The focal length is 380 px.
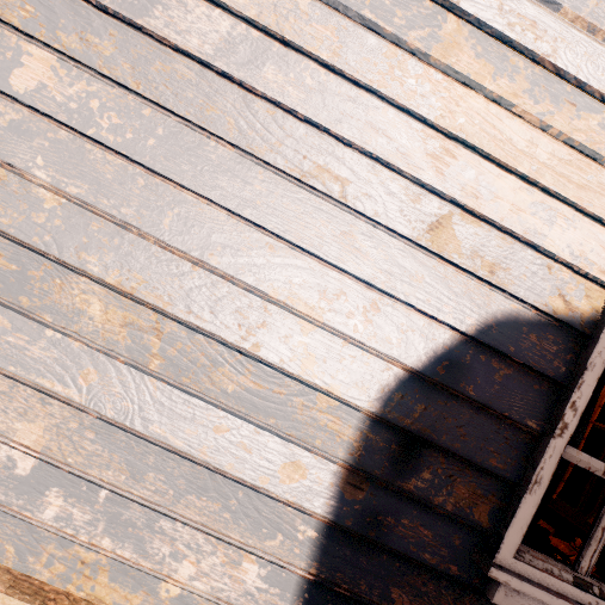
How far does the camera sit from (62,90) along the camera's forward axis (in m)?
1.31

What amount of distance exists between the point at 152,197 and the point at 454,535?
5.55ft

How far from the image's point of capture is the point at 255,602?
4.50 feet

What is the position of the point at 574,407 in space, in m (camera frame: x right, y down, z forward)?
(1.03, 0.40, 1.48)

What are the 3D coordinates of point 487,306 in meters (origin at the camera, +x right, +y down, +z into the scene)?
(0.71, 0.01, 1.49)

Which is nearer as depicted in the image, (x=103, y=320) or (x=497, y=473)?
(x=103, y=320)

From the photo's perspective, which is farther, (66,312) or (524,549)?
(524,549)

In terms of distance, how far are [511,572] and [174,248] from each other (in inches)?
67.3

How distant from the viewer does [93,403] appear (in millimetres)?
1309

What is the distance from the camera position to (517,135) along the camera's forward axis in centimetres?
150

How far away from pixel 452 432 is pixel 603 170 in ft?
3.90

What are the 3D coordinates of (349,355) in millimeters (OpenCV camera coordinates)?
(171, 196, 1427)

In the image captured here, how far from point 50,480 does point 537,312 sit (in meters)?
1.90

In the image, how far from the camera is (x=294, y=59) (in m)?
1.41

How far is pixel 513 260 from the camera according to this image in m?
1.50

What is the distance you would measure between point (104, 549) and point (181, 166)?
1380 mm

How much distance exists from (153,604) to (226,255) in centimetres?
128

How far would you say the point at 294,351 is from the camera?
140cm

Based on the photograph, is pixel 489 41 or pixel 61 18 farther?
pixel 489 41

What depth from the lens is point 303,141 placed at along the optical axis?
1.41 meters

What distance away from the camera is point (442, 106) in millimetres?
1465
